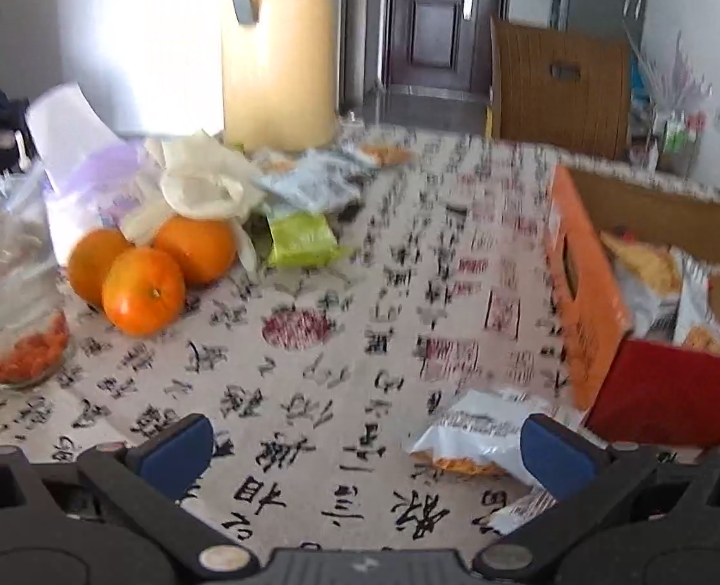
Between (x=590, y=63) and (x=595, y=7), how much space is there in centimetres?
195.8

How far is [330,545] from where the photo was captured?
0.578 ft

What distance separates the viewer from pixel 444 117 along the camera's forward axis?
365.5cm

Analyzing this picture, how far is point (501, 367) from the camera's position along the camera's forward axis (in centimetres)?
26.6

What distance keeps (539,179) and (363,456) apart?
429 millimetres

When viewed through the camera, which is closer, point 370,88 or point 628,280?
point 628,280

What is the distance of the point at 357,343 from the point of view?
0.28m

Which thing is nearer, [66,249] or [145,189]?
[66,249]

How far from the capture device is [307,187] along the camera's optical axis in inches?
14.93

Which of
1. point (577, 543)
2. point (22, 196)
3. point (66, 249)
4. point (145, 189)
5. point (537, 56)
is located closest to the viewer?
point (577, 543)

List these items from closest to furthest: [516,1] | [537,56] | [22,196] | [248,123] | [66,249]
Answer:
[22,196] < [66,249] < [248,123] < [537,56] < [516,1]

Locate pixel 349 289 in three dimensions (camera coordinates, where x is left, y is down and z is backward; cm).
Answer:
(0.7, -0.2, -32.5)

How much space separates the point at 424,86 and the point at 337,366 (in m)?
4.69

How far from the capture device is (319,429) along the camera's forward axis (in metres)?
0.23

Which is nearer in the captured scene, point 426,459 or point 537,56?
point 426,459

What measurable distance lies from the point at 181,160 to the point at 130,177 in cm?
4.8

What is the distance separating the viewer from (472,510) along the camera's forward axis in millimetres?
191

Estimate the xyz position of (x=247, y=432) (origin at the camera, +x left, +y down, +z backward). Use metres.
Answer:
(0.055, 0.067, -0.222)

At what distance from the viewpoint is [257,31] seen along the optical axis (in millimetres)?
464

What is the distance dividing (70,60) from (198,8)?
1.16m

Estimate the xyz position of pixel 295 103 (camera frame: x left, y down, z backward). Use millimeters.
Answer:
(75, -215, -520)

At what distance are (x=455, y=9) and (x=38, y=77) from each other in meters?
3.72

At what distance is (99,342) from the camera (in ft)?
0.88
